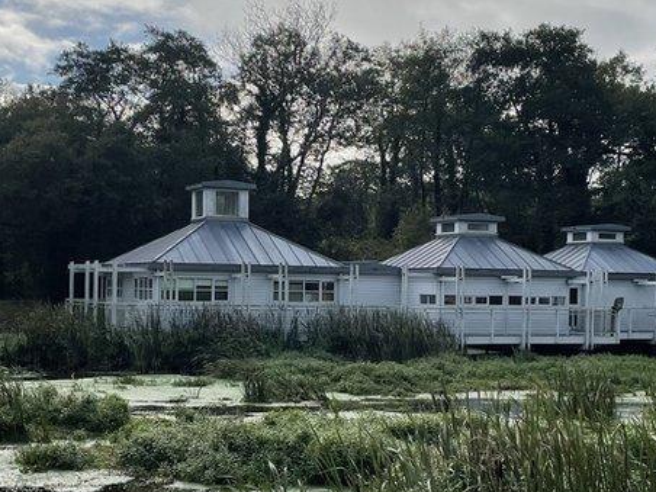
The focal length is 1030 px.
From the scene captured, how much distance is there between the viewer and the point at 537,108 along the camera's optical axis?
45305 mm

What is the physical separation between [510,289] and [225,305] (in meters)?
10.8

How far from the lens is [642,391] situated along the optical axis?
18096 millimetres

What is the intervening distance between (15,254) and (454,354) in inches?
1135

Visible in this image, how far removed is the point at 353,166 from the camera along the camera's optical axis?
5289 cm

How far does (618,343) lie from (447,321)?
6522 mm

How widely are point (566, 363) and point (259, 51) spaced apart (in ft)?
99.3

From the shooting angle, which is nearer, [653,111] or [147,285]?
[147,285]

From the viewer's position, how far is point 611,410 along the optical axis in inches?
441

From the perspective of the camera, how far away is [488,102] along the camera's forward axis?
151ft

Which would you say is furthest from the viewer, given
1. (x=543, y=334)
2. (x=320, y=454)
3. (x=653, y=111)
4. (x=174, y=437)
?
(x=653, y=111)

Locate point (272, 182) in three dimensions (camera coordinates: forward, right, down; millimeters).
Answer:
(48445, -2611, -2975)

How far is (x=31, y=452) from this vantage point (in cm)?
1019

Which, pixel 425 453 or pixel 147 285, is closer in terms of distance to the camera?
pixel 425 453

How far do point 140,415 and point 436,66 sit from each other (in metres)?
35.1

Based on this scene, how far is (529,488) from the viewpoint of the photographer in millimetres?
5541

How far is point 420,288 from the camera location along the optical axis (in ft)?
105

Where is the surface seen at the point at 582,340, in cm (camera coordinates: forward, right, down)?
(3071, 765, 283)

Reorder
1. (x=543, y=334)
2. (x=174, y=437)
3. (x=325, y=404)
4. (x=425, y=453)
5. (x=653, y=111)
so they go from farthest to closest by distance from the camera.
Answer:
(x=653, y=111), (x=543, y=334), (x=325, y=404), (x=174, y=437), (x=425, y=453)

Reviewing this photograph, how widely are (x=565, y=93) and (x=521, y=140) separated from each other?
2670 millimetres

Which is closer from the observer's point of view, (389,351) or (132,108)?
(389,351)

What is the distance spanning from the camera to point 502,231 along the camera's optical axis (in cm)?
4555

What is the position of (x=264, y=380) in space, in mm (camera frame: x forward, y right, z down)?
(16615, -1024, 2193)
